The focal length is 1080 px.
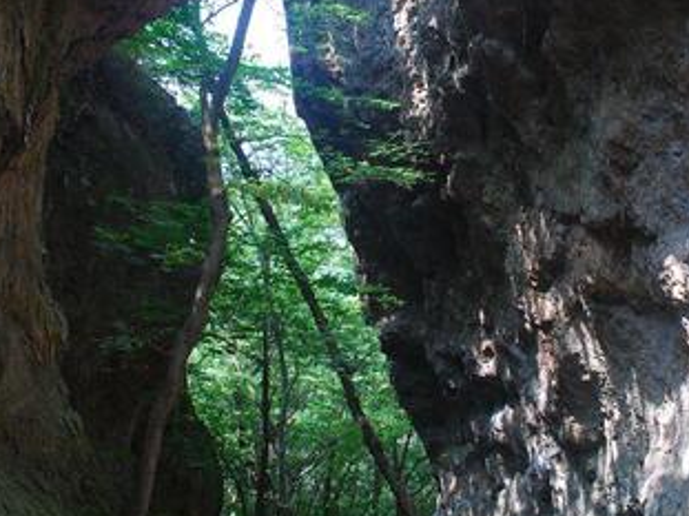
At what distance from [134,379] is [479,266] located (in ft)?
15.8

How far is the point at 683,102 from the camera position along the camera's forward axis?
9.87 meters

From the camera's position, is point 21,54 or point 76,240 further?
point 76,240

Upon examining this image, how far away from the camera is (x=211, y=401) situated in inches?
791

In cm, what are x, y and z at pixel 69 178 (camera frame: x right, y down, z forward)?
(-331, -96, 1307)

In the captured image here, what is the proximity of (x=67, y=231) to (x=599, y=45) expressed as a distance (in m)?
6.58

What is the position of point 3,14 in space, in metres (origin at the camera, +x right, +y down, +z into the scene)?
(-1.75, -1.25, 5.56)

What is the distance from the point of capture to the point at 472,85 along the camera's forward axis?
13019 mm

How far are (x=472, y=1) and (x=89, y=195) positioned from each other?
5159 millimetres

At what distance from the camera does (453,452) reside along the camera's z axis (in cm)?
1692

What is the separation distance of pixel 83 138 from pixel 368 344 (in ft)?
32.2

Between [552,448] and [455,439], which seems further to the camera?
[455,439]

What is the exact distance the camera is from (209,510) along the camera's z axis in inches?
619

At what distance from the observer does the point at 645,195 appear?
34.0ft

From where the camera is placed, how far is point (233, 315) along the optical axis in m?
14.8

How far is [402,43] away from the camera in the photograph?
1513 cm

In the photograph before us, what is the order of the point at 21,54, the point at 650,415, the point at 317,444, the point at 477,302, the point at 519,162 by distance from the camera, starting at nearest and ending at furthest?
1. the point at 21,54
2. the point at 650,415
3. the point at 519,162
4. the point at 477,302
5. the point at 317,444

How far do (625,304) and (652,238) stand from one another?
1.02m

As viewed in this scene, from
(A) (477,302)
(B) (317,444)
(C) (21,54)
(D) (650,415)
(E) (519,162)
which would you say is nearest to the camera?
(C) (21,54)

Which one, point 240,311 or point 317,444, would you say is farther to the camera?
point 317,444

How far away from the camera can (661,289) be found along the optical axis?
1019 centimetres

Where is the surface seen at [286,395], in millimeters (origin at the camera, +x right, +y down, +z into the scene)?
(-861, 2062, 16267)

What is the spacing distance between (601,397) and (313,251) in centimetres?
515
